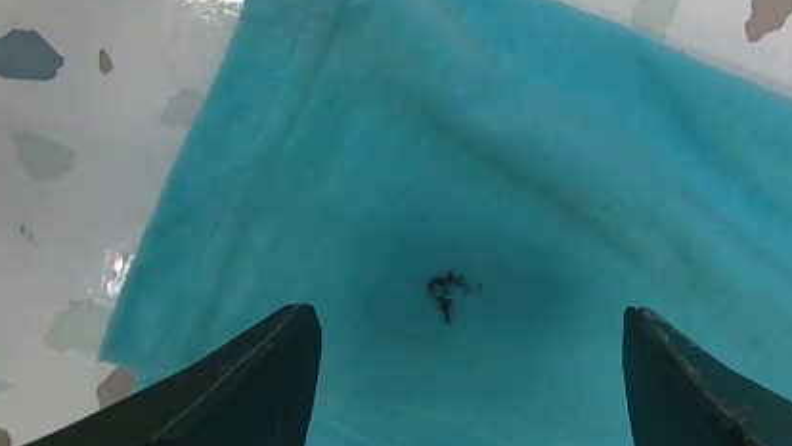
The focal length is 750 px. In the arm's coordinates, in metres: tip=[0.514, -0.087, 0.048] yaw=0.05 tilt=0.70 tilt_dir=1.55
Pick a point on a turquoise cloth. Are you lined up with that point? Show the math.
Turquoise cloth: pixel (414, 119)
Where the gripper would land, going straight down: (465, 283)
Gap right in the image ≈ -0.011 m
Gap up in the image ≈ 0.039 m
Image right, in the arm's axes = (cos(yaw), sin(yaw)) = (cos(0.05), sin(0.05)) = (0.999, 0.050)
Image up, in the arm's axes = (-sin(yaw), cos(yaw)) = (-0.050, 0.999)
Move = gap right * image right + gap up * image up = -0.011 * (0.999, 0.050) + 0.039 * (-0.050, 0.999) = (-0.013, 0.038) m
New position = tip + move = (0.514, -0.087) + (-0.013, 0.038) = (0.501, -0.049) m
Length of the move = sqrt((-0.013)^2 + 0.038^2) = 0.040 m
Lined up (within 0.02 m)? 0.040 >= 0.02, so no
